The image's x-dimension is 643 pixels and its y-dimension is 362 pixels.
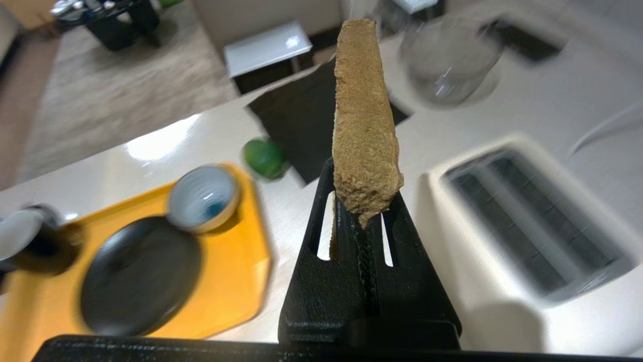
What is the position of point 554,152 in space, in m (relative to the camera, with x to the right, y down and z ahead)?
(0.364, -0.044, 0.504)

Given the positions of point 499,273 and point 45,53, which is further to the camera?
point 45,53

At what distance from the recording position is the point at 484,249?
0.281 metres

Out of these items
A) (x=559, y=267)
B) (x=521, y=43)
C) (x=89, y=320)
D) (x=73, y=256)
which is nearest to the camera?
(x=559, y=267)

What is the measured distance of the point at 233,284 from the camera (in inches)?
18.88

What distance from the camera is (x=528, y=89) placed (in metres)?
0.587

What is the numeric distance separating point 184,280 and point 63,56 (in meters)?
3.550

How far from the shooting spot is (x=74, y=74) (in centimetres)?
271.3

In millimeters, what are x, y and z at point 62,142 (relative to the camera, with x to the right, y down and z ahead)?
(-1774, -261, 2188)

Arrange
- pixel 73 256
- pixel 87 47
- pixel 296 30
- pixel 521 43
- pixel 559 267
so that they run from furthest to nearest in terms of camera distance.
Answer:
1. pixel 87 47
2. pixel 296 30
3. pixel 521 43
4. pixel 73 256
5. pixel 559 267

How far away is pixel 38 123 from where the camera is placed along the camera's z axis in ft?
7.799

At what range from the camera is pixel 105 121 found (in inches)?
87.56

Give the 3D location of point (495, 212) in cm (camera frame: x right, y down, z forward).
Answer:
(16.0, 3.0, 29.8)

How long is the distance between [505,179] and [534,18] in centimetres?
56.8

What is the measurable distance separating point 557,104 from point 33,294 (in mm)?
937

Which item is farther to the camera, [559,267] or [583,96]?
[583,96]

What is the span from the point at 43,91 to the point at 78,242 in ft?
9.555

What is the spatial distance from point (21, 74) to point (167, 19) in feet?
4.580

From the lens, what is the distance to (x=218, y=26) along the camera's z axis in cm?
179.3

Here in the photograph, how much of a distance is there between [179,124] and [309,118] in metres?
0.294

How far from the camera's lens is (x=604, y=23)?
0.569m

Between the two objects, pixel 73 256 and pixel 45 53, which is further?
pixel 45 53

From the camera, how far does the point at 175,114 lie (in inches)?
83.19
